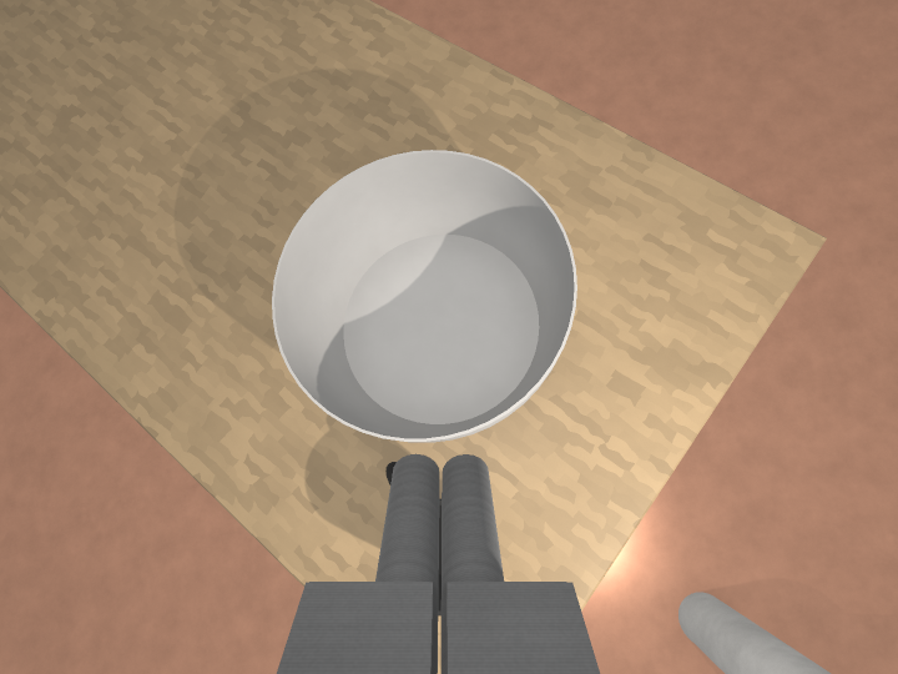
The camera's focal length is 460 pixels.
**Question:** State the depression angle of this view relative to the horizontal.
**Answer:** 74 degrees

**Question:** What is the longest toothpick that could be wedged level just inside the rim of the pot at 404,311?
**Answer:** 213 millimetres

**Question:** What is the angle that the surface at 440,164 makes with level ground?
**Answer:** 89 degrees

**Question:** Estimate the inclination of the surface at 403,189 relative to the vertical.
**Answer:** 5 degrees

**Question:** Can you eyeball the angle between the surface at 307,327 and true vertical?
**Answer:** 7 degrees

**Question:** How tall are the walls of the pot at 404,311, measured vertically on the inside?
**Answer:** 101 millimetres

